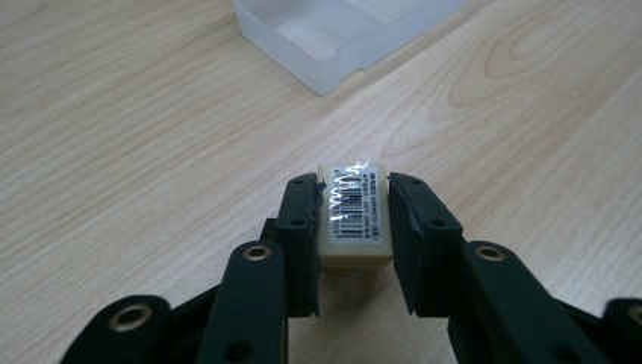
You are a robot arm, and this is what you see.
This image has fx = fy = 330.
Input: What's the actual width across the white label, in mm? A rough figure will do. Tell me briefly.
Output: Around 15 mm across.
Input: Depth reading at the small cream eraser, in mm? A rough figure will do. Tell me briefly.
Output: Looks like 90 mm.
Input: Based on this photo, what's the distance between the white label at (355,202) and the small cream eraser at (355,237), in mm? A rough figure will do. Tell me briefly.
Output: Approximately 11 mm.
